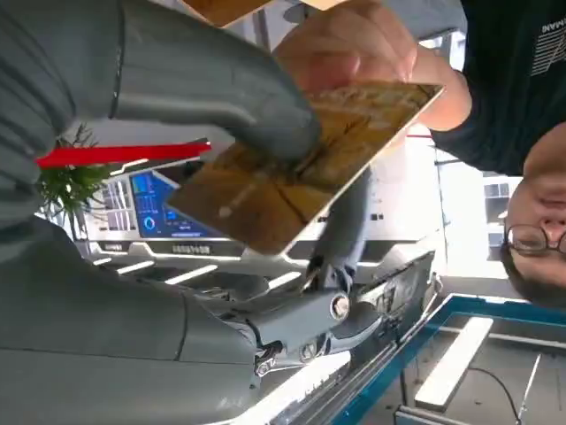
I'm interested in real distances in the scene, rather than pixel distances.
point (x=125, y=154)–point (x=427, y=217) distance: 4.4 meters
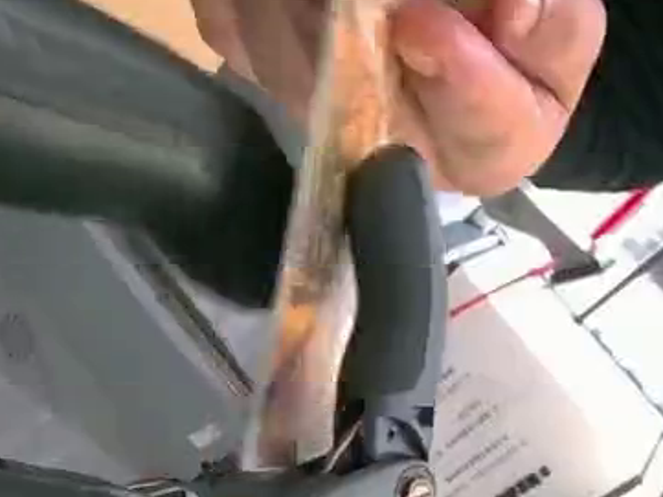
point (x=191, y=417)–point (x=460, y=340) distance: 3.8 meters
